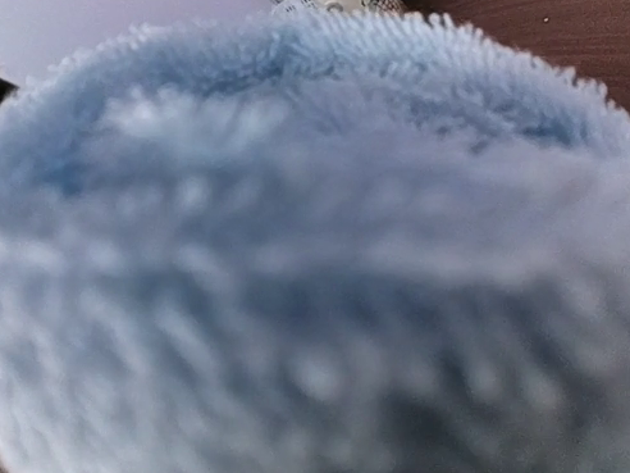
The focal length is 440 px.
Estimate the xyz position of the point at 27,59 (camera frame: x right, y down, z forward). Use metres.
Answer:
(-0.475, -0.285, 0.564)

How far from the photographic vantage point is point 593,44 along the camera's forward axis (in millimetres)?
312

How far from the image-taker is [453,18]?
0.492 metres

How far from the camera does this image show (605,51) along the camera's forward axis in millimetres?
299

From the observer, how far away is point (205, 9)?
2.349 ft

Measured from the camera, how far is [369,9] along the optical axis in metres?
0.492

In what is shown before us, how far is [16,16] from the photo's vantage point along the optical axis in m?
0.535

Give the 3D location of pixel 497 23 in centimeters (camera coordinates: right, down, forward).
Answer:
(20.8, -24.1, 42.4)

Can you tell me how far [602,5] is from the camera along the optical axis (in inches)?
12.43

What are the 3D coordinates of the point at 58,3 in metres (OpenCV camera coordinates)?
(-0.436, -0.388, 0.570)

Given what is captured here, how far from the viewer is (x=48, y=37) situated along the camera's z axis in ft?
1.888

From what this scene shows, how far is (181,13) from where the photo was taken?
694 mm
